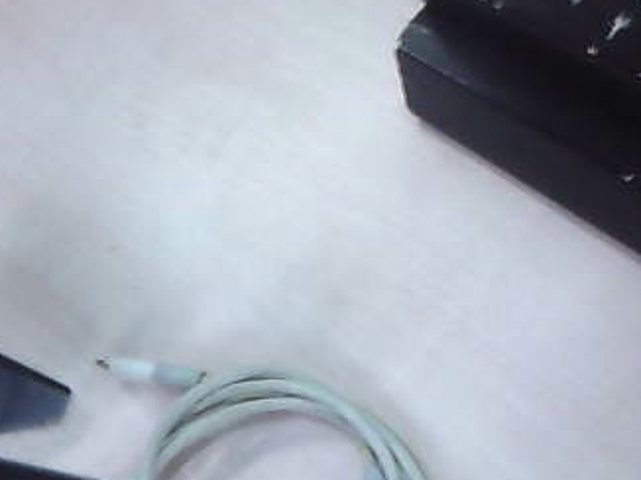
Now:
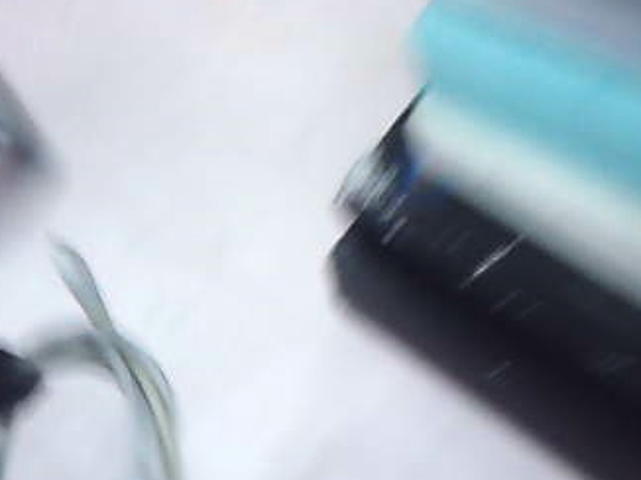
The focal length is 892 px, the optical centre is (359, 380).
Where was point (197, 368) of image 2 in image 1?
[244, 200]
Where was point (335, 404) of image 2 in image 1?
[414, 236]
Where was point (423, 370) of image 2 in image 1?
[527, 188]
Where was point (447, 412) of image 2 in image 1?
[559, 239]
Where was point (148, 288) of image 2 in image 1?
[182, 104]
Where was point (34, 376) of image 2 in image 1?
moved
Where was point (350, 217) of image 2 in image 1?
out of view
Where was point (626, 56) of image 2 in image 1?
out of view
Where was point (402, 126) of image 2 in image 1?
out of view
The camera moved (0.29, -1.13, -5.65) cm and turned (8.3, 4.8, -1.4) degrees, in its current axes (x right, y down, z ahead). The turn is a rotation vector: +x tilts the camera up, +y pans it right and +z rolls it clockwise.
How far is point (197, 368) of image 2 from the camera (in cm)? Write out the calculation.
In image 1: (244, 200)
Lens distortion: small
Corrected for the turn = (244, 200) rotated by (-8.3, -4.8, 1.4) degrees = (173, 326)
Disparity in y = 326 - 368 = -42 px
Pixels from centre = 326 - 380 = -54 px
Depth = (focal length * move down - pixels from centre * move ahead) / disparity = (892 * (-1.13) - (-54) * (-5.65)) / (-42) = (-1007.96 - 305.1) / (-42) = -1313.06 / (-42) = 31.3 cm
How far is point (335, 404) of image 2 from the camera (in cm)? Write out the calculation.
In image 1: (414, 236)
Lens distortion: small
Corrected for the turn = (414, 236) rotated by (-8.3, -4.8, 1.4) degrees = (341, 367)
Disparity in y = 367 - 404 = -37 px
Pixels from centre = 367 - 380 = -13 px
Depth = (focal length * move down - pixels from centre * move ahead) / disparity = (892 * (-1.13) - (-13) * (-5.65)) / (-37) = (-1007.96 - 73.45) / (-37) = -1081.41 / (-37) = 29.2 cm
